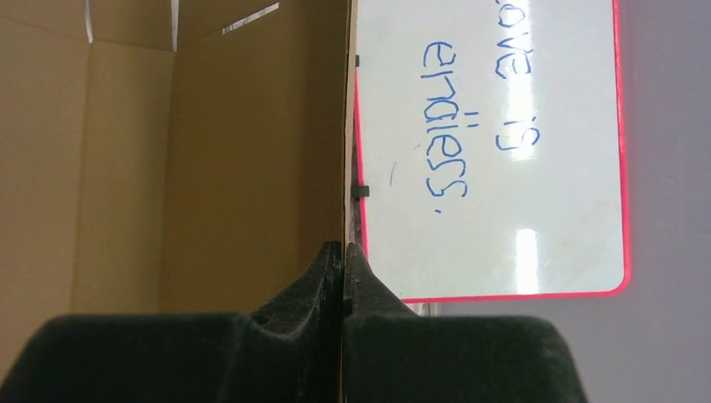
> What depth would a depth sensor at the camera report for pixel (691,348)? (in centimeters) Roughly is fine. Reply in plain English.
Pixel (691,348) has a depth from the camera of 37 centimetres.
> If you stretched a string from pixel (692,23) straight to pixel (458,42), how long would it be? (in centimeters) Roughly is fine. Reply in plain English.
The direct distance between pixel (692,23) and pixel (458,42) works out to 23 centimetres.
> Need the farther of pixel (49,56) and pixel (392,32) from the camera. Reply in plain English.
In terms of distance to the camera, between pixel (49,56) and pixel (392,32) the larger belongs to pixel (392,32).
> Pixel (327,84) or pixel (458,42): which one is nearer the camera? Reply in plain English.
When pixel (327,84) and pixel (458,42) are compared by distance to the camera, the closer is pixel (327,84).
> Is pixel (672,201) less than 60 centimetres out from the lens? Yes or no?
yes
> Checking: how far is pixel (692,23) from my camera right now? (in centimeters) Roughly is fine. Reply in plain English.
The scene depth at pixel (692,23) is 37 centimetres.
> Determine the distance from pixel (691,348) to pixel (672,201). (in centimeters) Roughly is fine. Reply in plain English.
The vector from pixel (691,348) to pixel (672,201) has a length of 15 centimetres.
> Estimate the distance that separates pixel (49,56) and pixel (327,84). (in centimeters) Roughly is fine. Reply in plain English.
Going straight from pixel (49,56) to pixel (327,84) covers 19 centimetres.
